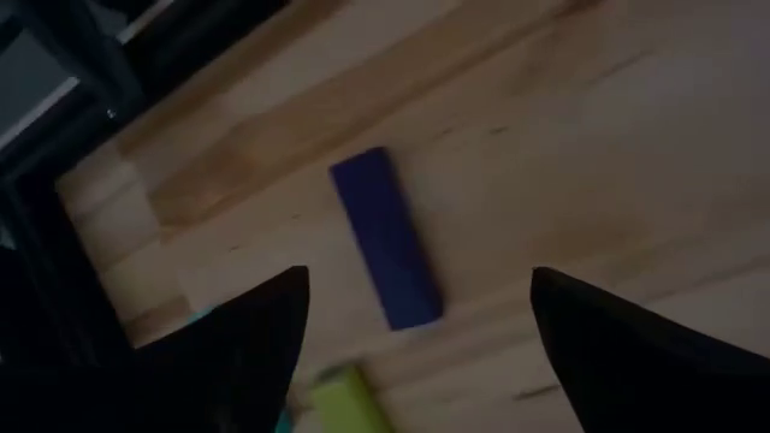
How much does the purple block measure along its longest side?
around 0.073 m

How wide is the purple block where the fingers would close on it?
around 0.024 m

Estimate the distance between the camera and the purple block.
around 0.155 m

